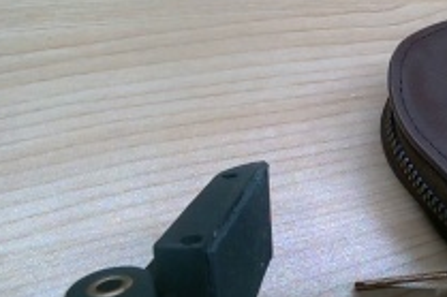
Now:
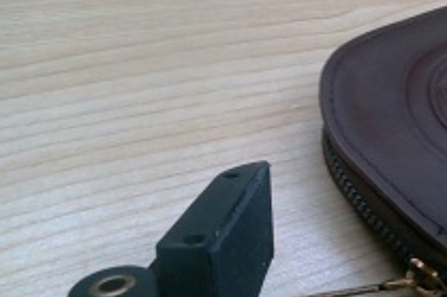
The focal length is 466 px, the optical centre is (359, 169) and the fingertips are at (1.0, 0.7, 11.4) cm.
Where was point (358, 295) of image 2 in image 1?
[421, 282]
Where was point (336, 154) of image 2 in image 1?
[404, 143]
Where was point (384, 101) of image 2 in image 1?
out of view
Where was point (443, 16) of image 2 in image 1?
out of view
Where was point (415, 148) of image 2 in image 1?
out of view
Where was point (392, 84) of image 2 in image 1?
out of view
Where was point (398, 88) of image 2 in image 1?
out of view
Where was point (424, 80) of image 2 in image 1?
out of view
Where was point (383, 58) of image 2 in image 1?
out of view
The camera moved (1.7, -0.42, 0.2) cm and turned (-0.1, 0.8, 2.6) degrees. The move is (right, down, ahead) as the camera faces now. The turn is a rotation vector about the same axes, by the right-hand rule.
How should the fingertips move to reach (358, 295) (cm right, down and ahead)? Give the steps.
Same point in image 1: (421, 282)
Lens distortion: small
Without the rotation = (421, 282) rotated by (0.1, -0.8, -2.6) degrees = (419, 278)
Shift in x = 419 - 358 = 61 px
Pixels from centre = 419 - 359 = 60 px
Depth = (focal length * move right - pixels from centre * move ahead) / shift = (466 * 1.7 - 60 * 0.2) / 61 = (792.2 - 12) / 61 = 780.2 / 61 = 12.8 cm
Right of the camera = (x - centre x) * depth / focal length = (358 - 359) * 12.8 / 466 = 0.0 cm
Down from the camera = (y - centre y) * depth / focal length = (295 - 169) * 12.8 / 466 = 3.5 cm
From the fingertips = (right, down, depth) - fingertips = (0.0, 3.5, 12.8) - (1.0, 0.7, 11.4) = (-1.0, 2.8, 1.4) cm
If I closed now, would that point be between the fingertips? no
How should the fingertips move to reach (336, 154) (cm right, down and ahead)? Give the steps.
Same point in image 1: (404, 143)
Lens distortion: small
Without the rotation = (404, 143) rotated by (0.1, -0.8, -2.6) degrees = (396, 140)
Shift in x = 396 - 336 = 60 px
Pixels from centre = 396 - 359 = 37 px
Depth = (focal length * move right - pixels from centre * move ahead) / shift = (466 * 1.7 - 37 * 0.2) / 60 = (792.2 - 7.4) / 60 = 784.8 / 60 = 13.1 cm
Right of the camera = (x - centre x) * depth / focal length = (336 - 359) * 13.1 / 466 = -0.6 cm
Down from the camera = (y - centre y) * depth / focal length = (154 - 169) * 13.1 / 466 = -0.4 cm
From the fingertips = (right, down, depth) - fingertips = (-0.6, -0.4, 13.1) - (1.0, 0.7, 11.4) = (-1.6, -1.1, 1.7) cm
If I closed now, would that point be between the fingertips? no
